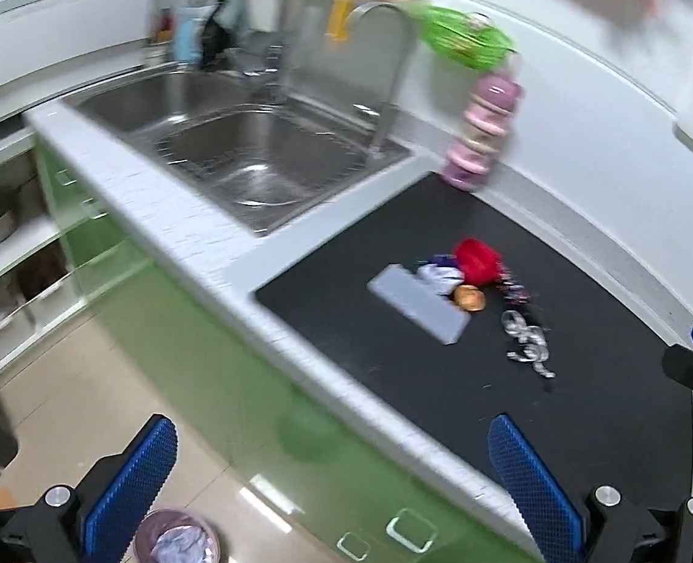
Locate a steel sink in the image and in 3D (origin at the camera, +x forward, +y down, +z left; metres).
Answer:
(239, 143), at (0.743, -0.298, 0.224)

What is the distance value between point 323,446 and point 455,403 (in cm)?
18.8

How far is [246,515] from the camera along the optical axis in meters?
0.874

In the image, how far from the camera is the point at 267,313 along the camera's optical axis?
359 mm

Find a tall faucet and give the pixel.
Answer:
(406, 51)

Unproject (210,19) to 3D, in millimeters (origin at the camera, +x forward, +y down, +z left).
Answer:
(748, -684, 336)

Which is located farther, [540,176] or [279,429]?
[540,176]

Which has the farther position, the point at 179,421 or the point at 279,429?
the point at 179,421

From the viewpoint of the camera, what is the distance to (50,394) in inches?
36.85

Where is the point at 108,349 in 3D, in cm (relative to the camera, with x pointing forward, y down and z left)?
(111.3, 22.4, 83.6)

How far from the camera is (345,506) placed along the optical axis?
532 mm

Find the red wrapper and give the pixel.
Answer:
(477, 260)

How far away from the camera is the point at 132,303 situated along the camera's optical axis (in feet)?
2.129

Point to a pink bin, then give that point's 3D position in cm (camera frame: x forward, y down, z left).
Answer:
[176, 549], at (70.0, 67.2, 42.8)

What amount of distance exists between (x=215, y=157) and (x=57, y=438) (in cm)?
99.0

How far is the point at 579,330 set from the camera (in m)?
0.461

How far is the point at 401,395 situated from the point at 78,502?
0.300 meters

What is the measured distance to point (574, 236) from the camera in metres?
0.619

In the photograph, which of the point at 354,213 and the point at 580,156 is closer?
the point at 354,213

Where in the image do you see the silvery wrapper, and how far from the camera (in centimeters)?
(529, 344), 41.2 centimeters

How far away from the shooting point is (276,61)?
672 millimetres

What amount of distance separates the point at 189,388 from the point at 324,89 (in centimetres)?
73.0
